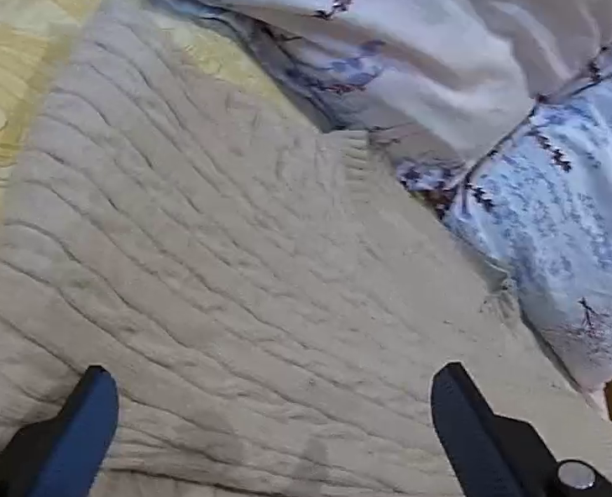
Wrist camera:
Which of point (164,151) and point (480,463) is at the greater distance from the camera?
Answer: point (164,151)
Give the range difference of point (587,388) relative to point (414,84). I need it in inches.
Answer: 10.7
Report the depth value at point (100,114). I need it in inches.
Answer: 5.7
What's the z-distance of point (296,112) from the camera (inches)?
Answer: 10.4
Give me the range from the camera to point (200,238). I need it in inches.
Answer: 6.6
